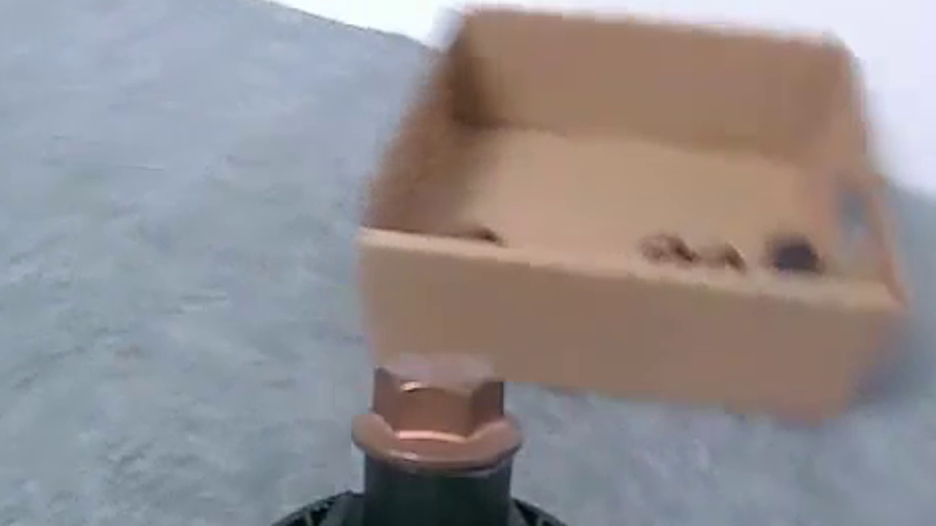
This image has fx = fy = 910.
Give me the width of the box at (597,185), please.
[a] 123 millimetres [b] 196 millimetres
b
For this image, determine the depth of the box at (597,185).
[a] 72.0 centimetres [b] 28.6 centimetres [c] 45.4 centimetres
c
